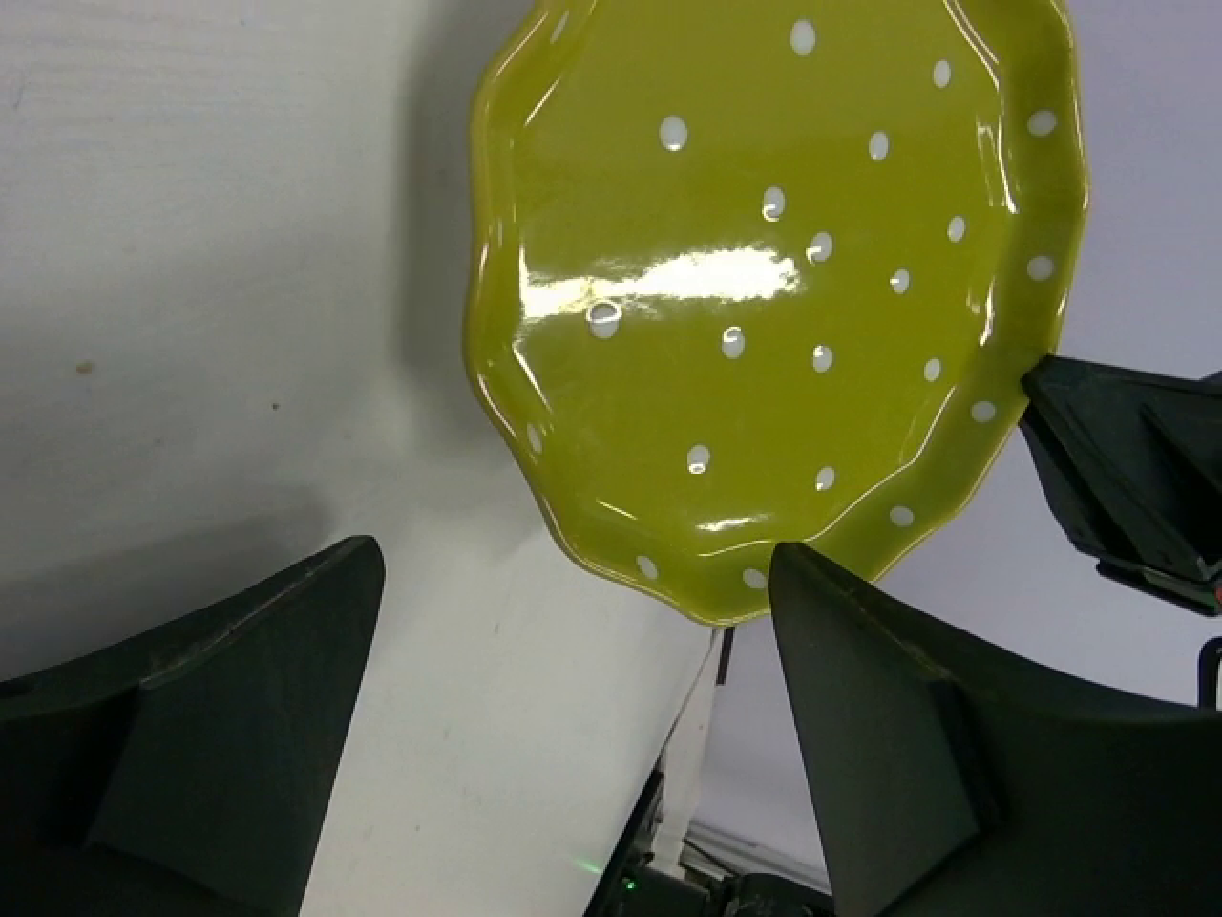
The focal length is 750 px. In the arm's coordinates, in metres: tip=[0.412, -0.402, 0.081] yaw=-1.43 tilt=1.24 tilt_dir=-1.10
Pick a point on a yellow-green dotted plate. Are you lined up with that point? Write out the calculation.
Yellow-green dotted plate: at (778, 228)
Spot straight below the gripper: (371, 506)
Gap right in the image ~ 0.079 m
Gap up in the image ~ 0.047 m
Image right, in the arm's axes = (cos(yaw), sin(yaw)) = (cos(-1.43), sin(-1.43)) = (0.140, -0.990)
Image up, in the arm's axes = (-sin(yaw), cos(yaw)) = (0.990, 0.140)
Move = gap right * image right + gap up * image up = 0.079 * (0.140, -0.990) + 0.047 * (0.990, 0.140) = (0.058, -0.072) m
New position = tip + move = (0.412, -0.402) + (0.058, -0.072) = (0.470, -0.474) m
Distance to move = sqrt(0.058**2 + (-0.072)**2) = 0.092 m
Lined up (within 0.02 m)? 0.092 >= 0.02, so no
